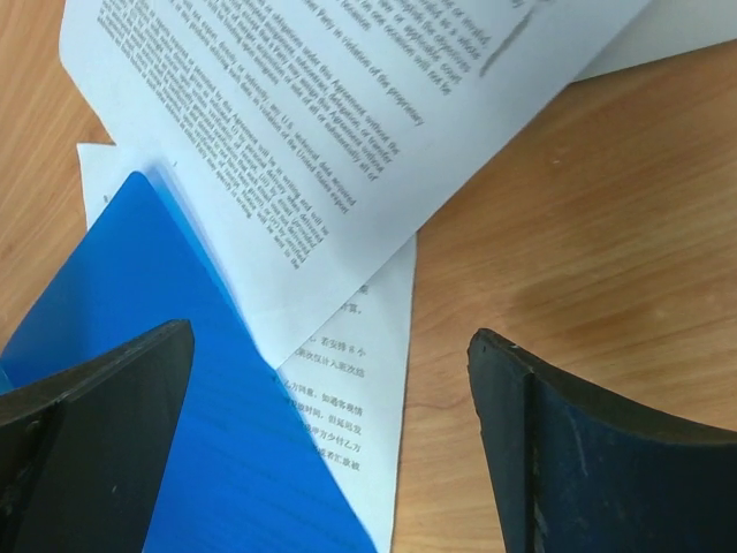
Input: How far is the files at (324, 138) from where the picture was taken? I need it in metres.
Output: 0.180 metres
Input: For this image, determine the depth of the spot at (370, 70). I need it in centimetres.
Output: 16.4 centimetres
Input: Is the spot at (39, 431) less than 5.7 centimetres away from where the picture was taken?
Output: No
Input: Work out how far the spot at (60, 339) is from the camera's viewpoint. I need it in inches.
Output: 12.0 inches
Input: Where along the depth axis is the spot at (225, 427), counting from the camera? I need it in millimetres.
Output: 247 millimetres
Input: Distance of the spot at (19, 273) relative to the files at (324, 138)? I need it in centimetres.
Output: 28.5 centimetres
